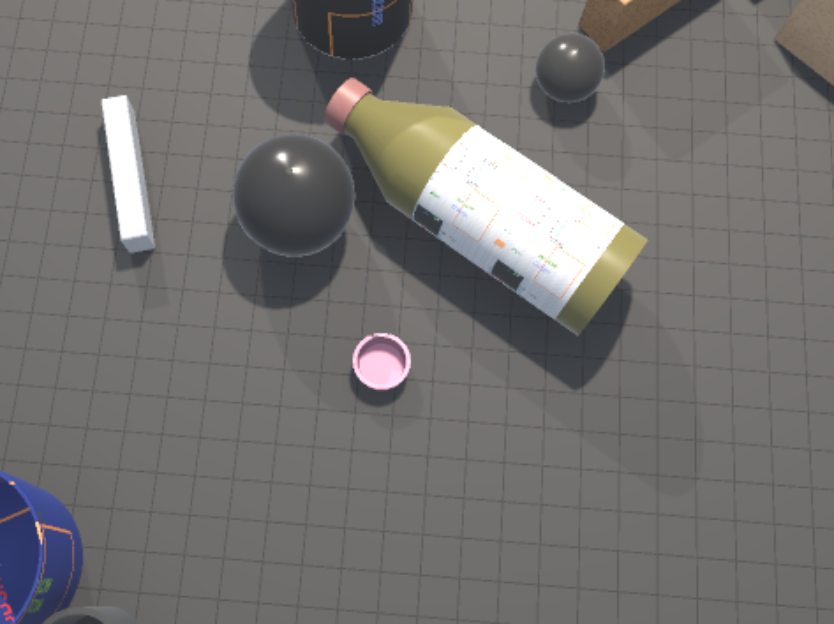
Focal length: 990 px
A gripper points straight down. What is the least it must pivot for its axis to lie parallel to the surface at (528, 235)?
64°
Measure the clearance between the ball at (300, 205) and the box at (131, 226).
51 mm
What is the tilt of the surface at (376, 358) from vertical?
89°
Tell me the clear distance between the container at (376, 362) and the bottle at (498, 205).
58 mm
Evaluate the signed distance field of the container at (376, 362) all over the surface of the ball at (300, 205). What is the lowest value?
54 mm
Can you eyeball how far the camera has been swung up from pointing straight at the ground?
16°
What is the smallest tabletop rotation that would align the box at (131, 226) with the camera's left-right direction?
78°
